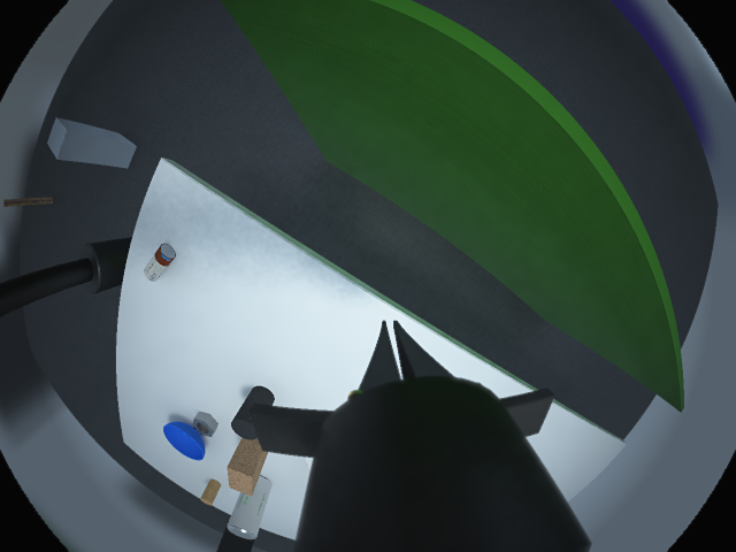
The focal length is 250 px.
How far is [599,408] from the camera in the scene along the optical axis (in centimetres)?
145.1

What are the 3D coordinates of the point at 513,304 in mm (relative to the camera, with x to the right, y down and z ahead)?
(782, 152, 1201)

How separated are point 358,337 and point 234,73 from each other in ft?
4.976

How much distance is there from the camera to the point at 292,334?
28.5 cm

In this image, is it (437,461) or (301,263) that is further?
(301,263)

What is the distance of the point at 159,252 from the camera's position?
0.236 m

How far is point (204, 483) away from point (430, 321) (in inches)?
44.54

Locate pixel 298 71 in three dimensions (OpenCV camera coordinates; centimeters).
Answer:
(-10.7, -31.3, 28.9)

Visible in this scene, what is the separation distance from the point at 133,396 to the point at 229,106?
4.348 ft

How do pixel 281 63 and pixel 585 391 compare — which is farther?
pixel 585 391

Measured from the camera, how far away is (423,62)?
16.1cm

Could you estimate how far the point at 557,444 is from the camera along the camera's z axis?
0.353 meters

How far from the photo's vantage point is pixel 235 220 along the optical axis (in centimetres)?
25.7

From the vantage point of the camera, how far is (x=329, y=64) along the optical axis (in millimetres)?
237

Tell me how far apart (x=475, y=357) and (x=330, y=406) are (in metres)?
0.203

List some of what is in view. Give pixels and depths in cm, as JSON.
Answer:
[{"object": "battery", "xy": [159, 262], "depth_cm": 24.0}, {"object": "can", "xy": [250, 511], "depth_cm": 26.1}, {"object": "nut", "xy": [206, 420], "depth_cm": 30.0}, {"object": "bowl", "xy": [184, 441], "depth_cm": 32.2}, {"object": "box", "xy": [246, 466], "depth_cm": 23.4}, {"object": "cylinder", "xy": [243, 418], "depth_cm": 23.5}]

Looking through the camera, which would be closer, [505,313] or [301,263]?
[301,263]

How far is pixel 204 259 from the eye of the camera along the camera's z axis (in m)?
0.265
